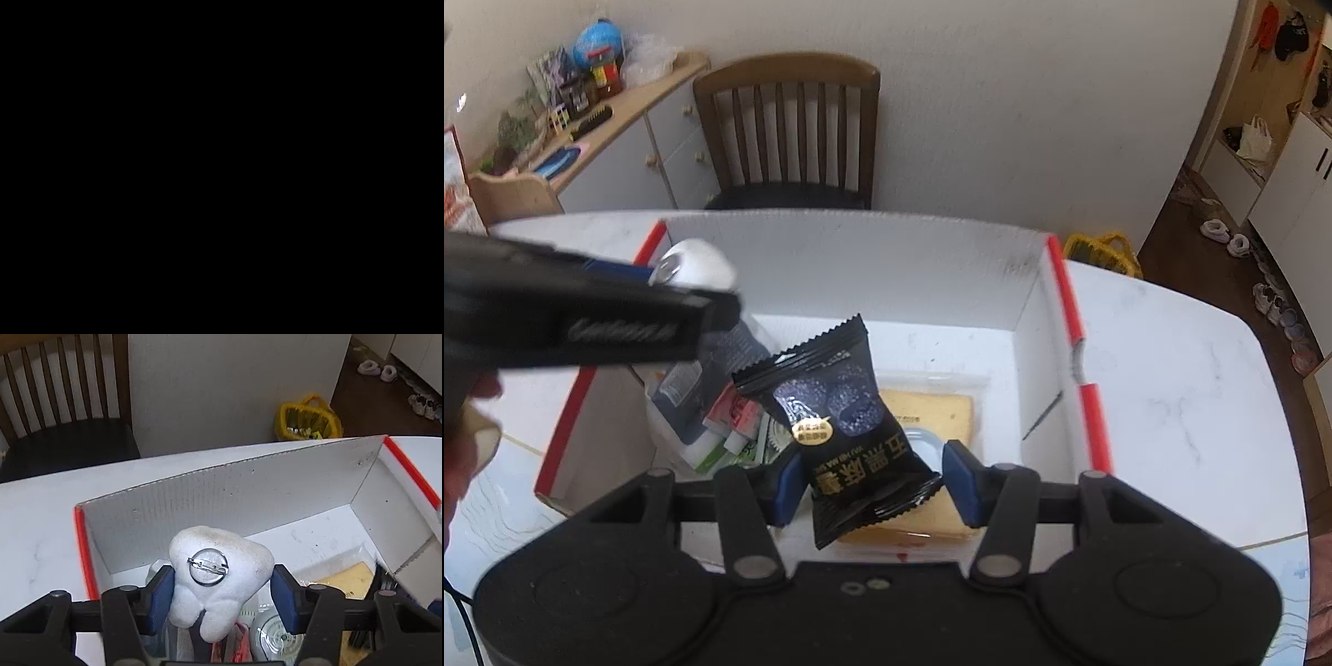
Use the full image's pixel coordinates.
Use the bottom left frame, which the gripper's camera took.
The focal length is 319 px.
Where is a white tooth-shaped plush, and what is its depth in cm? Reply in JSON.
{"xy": [219, 579], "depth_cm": 13.7}
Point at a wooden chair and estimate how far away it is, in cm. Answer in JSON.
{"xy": [56, 383], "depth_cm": 82.2}
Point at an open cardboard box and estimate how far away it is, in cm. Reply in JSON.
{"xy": [225, 485], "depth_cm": 24.5}
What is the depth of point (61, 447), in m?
0.834
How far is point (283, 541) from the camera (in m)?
0.318
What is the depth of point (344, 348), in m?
1.127
